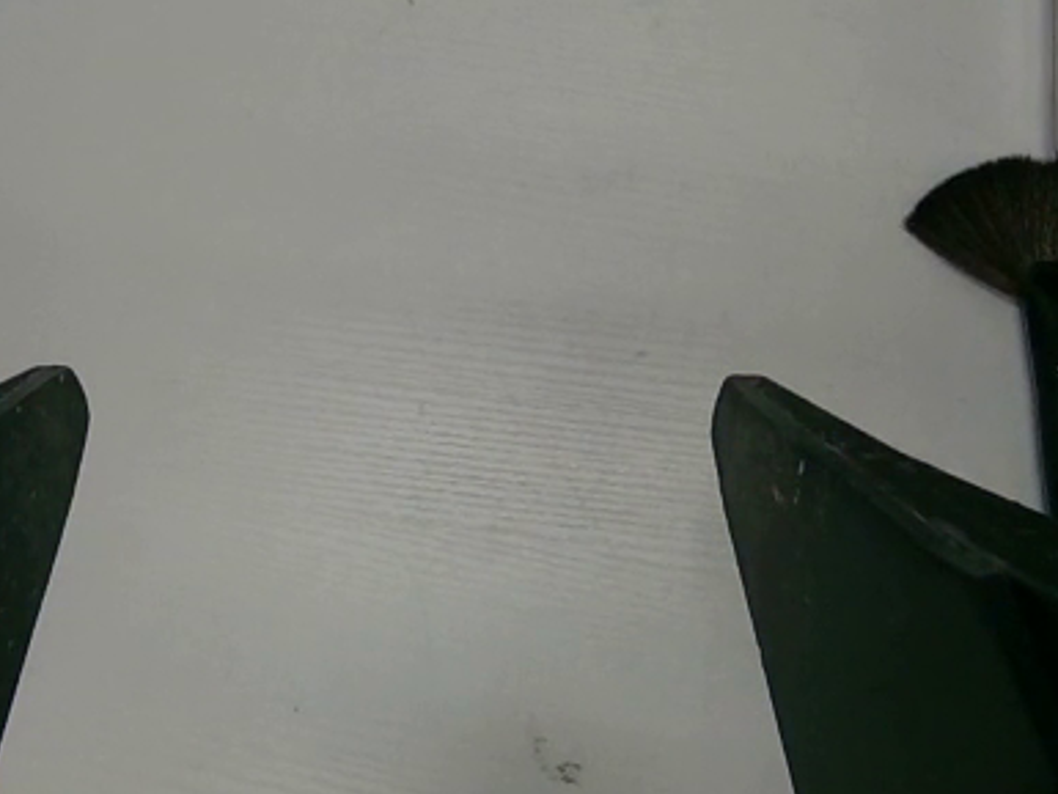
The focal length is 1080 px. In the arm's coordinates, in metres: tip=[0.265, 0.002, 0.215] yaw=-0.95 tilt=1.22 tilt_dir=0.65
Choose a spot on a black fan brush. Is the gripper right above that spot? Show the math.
Black fan brush: pixel (1042, 229)
Where the gripper would land: (474, 541)
Offset right in the image ~ 0.187 m
Offset up in the image ~ 0.095 m
Image right, in the arm's axes = (cos(yaw), sin(yaw)) = (cos(-0.95), sin(-0.95)) = (0.582, -0.813)
Image up, in the arm's axes = (-sin(yaw), cos(yaw)) = (0.813, 0.582)
Move = offset right * image right + offset up * image up = 0.187 * (0.582, -0.813) + 0.095 * (0.813, 0.582) = (0.186, -0.097) m
Goal = tip + move = (0.265, 0.002) + (0.186, -0.097) = (0.451, -0.095) m
Distance to move = sqrt(0.186**2 + (-0.097)**2) = 0.210 m
Lined up (within 0.02 m)? 0.210 >= 0.02, so no
